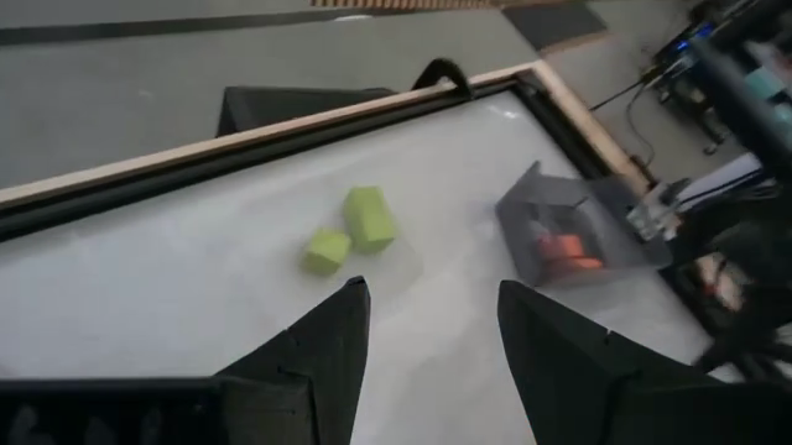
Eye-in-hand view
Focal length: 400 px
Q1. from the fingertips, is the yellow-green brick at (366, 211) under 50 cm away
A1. yep

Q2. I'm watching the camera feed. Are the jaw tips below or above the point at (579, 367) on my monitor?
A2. above

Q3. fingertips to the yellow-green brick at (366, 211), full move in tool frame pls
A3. left by 4.3 cm, down by 6.4 cm and forward by 27.2 cm

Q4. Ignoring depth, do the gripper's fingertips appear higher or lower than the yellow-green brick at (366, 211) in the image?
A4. lower

